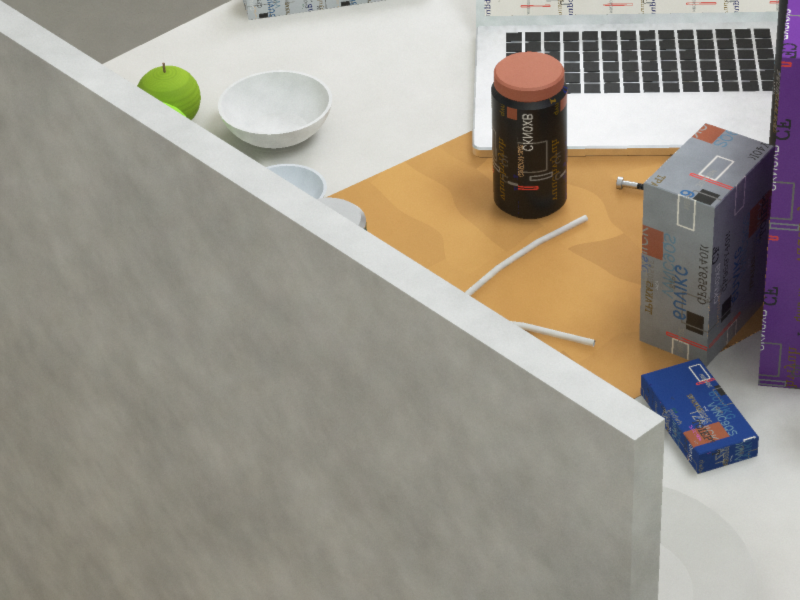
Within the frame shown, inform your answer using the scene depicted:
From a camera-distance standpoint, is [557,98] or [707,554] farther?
[557,98]

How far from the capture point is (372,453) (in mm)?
1179

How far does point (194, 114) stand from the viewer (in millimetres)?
2146

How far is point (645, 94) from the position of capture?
2.15 meters

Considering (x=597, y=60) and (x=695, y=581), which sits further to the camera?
(x=597, y=60)

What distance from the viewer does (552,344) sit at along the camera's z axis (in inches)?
74.07

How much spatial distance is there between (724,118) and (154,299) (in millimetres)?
948

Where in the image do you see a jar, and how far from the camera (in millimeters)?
(529,135), 1955 millimeters

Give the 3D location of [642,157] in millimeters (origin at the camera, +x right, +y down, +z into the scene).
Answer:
(227, -133, 2087)

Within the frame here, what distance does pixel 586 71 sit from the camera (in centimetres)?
218.2

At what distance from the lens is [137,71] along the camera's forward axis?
2.24 m

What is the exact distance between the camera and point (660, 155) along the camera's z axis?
2.09 m

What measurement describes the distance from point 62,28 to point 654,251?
1860 mm

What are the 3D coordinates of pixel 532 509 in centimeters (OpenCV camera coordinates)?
(6.4, 10.2, 108.2)

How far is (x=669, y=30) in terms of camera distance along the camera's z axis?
223.2 centimetres

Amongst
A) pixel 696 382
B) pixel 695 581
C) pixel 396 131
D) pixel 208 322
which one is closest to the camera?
pixel 208 322

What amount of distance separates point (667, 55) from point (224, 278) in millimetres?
1071

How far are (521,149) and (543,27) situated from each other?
1.049 ft
